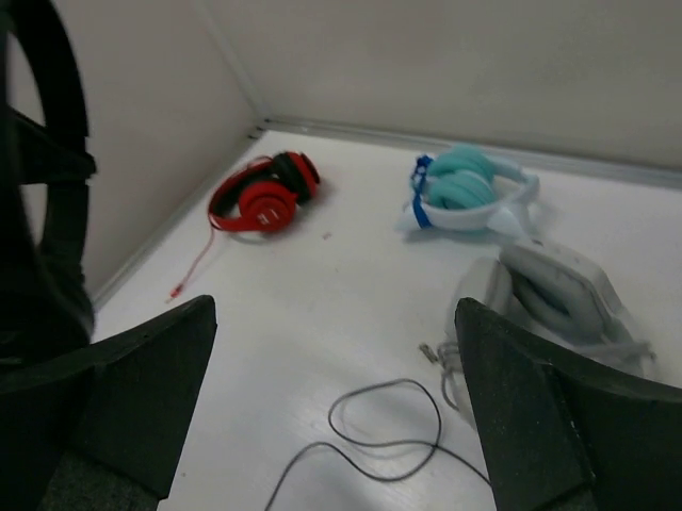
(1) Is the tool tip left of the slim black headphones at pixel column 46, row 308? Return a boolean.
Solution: False
